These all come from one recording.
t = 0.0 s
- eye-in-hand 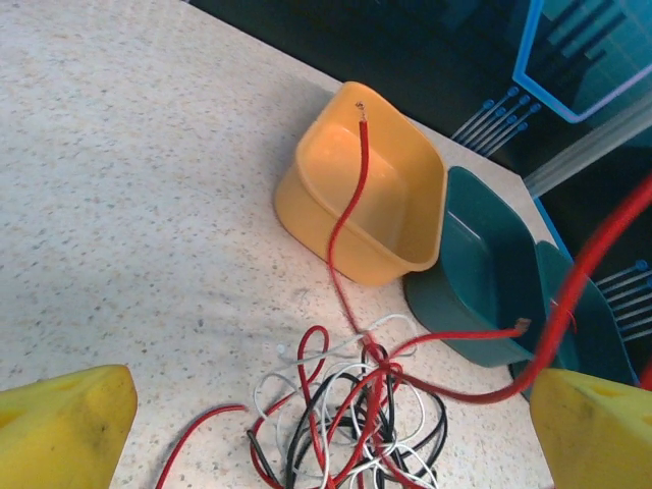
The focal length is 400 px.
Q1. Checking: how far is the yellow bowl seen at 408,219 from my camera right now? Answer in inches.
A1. ~18.5 inches

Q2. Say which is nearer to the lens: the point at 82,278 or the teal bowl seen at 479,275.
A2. The point at 82,278

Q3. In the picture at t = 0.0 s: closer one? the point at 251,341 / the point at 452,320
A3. The point at 251,341

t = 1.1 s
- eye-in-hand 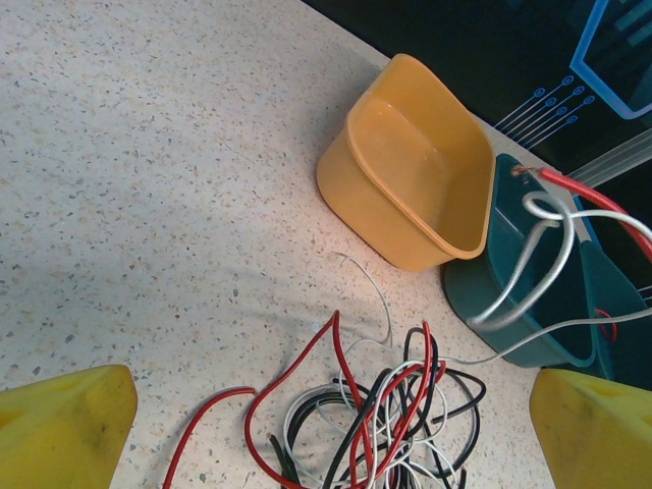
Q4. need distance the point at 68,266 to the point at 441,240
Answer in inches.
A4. ~9.7 inches

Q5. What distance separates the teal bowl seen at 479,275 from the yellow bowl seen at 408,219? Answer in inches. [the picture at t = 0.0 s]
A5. ~5.5 inches

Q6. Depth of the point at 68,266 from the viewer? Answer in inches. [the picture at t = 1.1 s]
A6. ~8.2 inches

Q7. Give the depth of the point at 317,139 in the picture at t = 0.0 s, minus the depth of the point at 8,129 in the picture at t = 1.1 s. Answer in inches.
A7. 9.5 inches

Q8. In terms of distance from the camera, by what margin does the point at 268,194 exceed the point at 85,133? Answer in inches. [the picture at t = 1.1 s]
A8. ~2.7 inches

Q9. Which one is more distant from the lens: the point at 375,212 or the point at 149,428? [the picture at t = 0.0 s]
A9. The point at 375,212

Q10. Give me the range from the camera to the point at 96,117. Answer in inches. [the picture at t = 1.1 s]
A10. ~10.0 inches

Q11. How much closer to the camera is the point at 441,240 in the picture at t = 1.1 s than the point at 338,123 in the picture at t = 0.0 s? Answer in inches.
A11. 7.6 inches

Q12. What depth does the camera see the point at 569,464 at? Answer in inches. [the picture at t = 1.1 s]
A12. ~3.1 inches

